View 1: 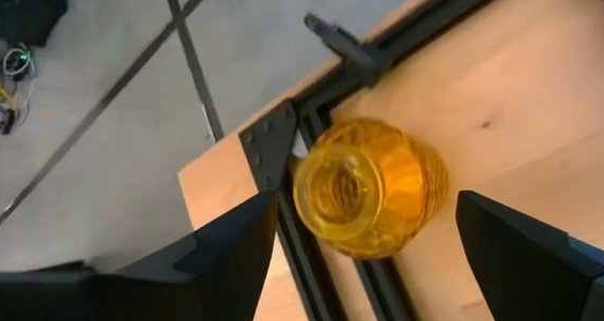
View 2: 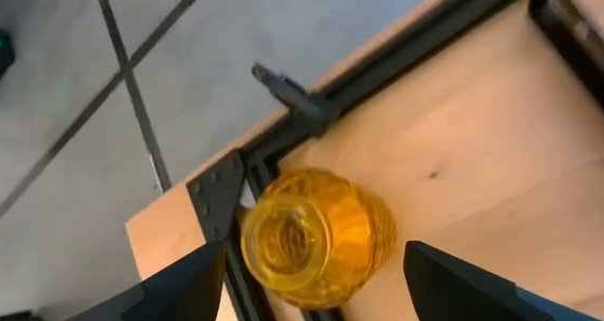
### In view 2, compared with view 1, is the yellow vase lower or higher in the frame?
lower

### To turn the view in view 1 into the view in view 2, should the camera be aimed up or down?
up

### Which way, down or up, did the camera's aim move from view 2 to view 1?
down

